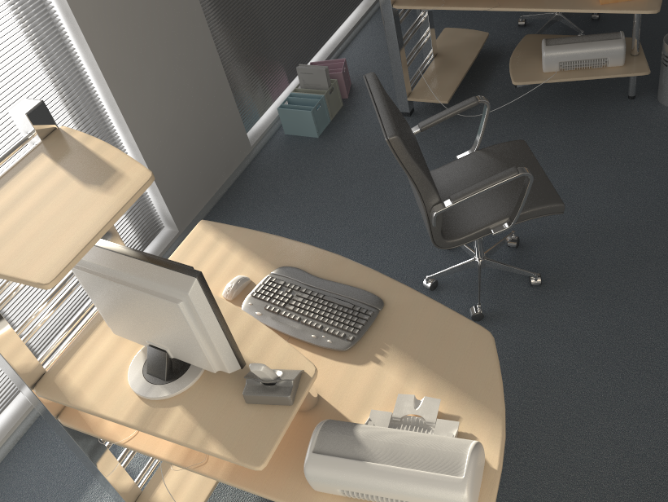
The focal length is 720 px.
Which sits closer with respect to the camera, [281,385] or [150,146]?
[281,385]

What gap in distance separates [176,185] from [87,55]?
861mm

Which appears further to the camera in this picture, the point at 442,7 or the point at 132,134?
the point at 442,7

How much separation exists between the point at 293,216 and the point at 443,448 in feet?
7.84

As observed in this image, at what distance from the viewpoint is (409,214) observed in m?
3.81

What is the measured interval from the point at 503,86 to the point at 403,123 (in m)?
1.89

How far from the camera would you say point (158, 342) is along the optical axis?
210 centimetres

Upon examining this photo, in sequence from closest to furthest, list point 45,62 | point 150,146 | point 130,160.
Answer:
point 130,160, point 45,62, point 150,146

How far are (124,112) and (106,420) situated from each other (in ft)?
5.83

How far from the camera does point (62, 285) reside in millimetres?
2312

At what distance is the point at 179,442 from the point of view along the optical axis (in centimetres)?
197

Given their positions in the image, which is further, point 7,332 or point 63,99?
point 63,99

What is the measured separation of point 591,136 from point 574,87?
1.71 ft

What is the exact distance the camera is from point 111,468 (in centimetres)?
260

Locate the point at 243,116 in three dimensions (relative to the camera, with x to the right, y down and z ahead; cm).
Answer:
(-56, -84, 452)

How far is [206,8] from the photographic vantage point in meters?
4.06

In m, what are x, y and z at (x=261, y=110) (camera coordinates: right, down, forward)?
(-0.47, -0.90, 4.68)

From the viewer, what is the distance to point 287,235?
3.90m

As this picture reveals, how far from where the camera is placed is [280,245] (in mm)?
2714

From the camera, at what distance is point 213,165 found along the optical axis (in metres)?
4.23

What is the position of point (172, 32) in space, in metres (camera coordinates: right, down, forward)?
(-0.83, -1.12, 3.76)

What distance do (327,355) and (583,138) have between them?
2398 millimetres

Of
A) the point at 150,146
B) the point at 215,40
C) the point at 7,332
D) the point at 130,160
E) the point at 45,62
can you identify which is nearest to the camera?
the point at 130,160
